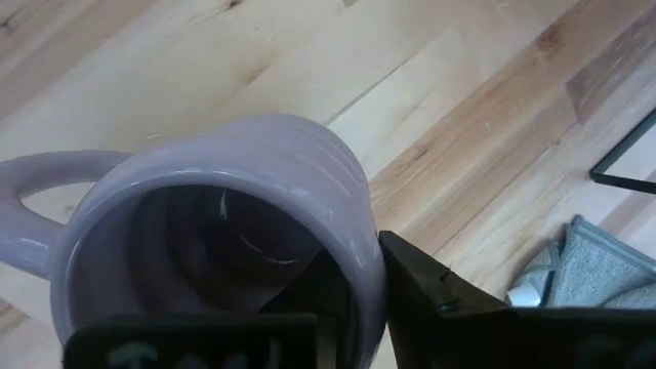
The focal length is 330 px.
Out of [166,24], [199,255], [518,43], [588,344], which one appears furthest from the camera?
[518,43]

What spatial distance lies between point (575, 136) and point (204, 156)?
287 millimetres

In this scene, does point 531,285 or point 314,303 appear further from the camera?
point 531,285

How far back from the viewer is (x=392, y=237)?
0.327ft

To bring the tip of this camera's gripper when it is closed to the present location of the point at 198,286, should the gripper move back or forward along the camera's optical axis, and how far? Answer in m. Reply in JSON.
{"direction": "forward", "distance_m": 0.020}

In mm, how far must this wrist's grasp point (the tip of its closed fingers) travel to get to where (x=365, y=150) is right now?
102

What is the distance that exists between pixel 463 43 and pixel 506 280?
18.5 centimetres

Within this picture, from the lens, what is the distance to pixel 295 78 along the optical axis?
0.180 m

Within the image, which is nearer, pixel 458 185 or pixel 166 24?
pixel 166 24

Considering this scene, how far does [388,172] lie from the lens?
21.1 cm

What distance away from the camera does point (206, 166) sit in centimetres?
7.3

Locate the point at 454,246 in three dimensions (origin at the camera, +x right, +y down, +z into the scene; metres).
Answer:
(0.091, 0.044, 0.241)

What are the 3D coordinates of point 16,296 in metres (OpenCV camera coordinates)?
(-0.151, 0.054, 0.160)

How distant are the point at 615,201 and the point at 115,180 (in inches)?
14.50

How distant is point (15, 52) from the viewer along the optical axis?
141 mm

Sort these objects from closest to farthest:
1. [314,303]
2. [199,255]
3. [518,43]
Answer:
[314,303]
[199,255]
[518,43]

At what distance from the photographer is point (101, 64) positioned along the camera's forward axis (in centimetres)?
15.1

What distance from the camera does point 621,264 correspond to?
294 mm

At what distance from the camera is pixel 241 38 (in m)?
0.167

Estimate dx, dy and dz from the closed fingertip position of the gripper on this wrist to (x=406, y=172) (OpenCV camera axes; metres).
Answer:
(0.039, -0.027, 0.106)

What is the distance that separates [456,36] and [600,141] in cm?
16.3

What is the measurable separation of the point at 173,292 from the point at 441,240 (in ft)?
0.586

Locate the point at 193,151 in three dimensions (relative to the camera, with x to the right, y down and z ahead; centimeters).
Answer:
(-3.2, -0.8, 7.8)

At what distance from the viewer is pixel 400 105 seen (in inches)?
8.00

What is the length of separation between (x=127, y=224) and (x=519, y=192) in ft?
0.831

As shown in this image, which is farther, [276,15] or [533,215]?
[533,215]

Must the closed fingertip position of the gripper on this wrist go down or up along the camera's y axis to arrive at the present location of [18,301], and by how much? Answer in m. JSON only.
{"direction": "down", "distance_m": 0.038}
